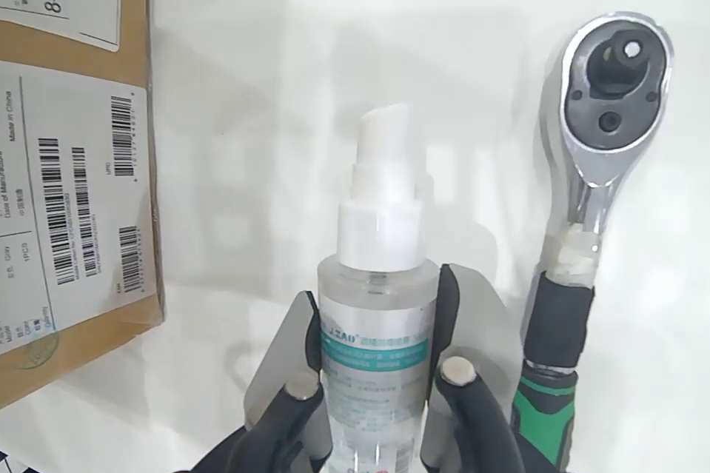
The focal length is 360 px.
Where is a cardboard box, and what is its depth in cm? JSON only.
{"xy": [24, 249], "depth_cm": 12.6}
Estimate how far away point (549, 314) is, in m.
0.13
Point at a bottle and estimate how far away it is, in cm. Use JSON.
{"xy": [376, 285], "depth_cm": 9.7}
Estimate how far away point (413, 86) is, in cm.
13.5
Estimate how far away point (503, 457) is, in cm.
6.9
